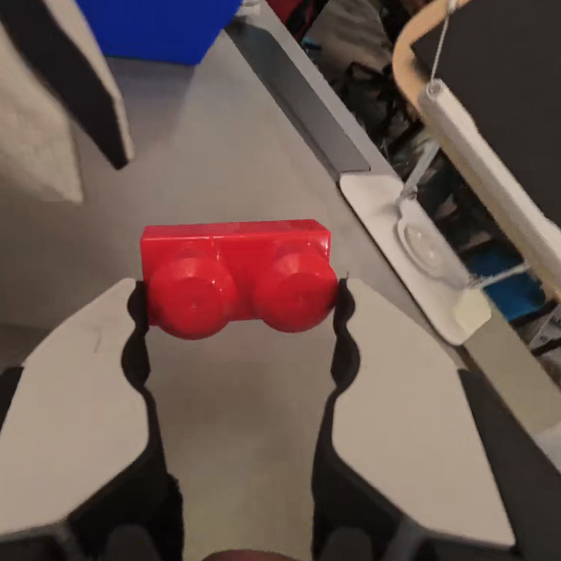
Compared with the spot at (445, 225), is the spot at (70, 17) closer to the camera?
Yep

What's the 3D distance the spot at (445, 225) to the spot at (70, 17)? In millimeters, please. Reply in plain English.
About 2151 millimetres, straight-line.

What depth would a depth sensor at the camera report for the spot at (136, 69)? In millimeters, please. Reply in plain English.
It's about 372 millimetres away.

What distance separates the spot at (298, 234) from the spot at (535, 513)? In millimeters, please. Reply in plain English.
roughly 96 millimetres

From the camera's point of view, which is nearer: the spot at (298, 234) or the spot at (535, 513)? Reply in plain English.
Looks like the spot at (535, 513).

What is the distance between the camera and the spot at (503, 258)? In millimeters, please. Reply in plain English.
The spot at (503, 258) sits about 2049 millimetres away.

